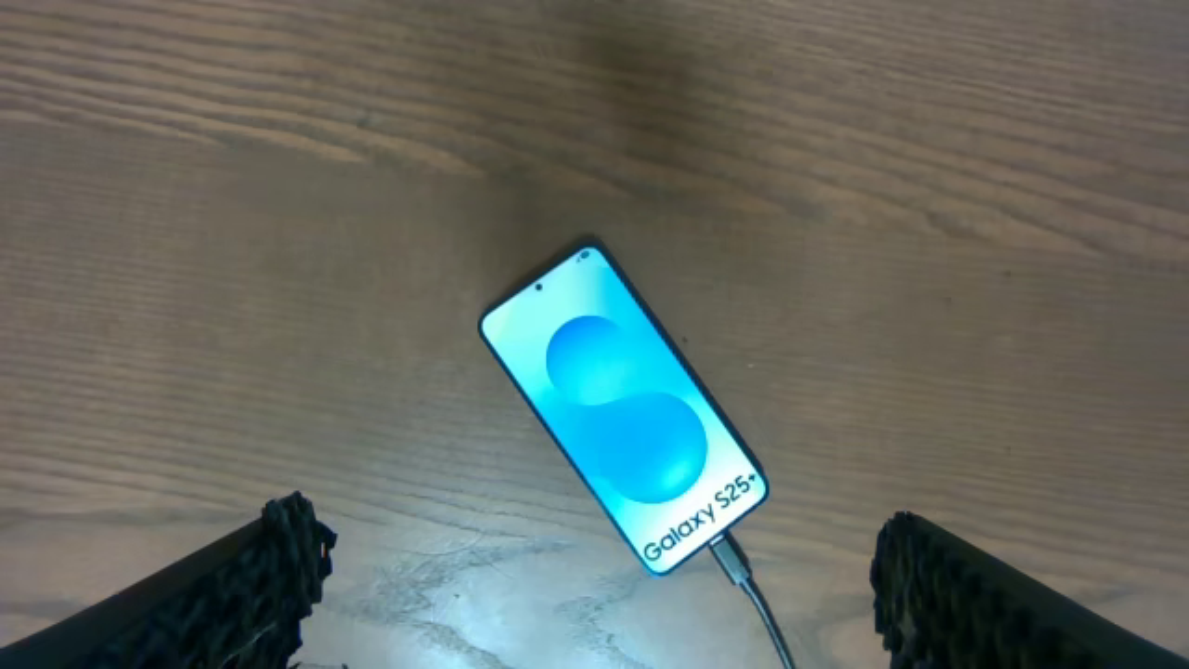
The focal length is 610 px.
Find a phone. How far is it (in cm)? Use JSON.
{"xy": [617, 396], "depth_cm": 29.9}
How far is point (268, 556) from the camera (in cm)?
8.7
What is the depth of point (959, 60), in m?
0.340
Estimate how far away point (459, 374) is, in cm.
30.4
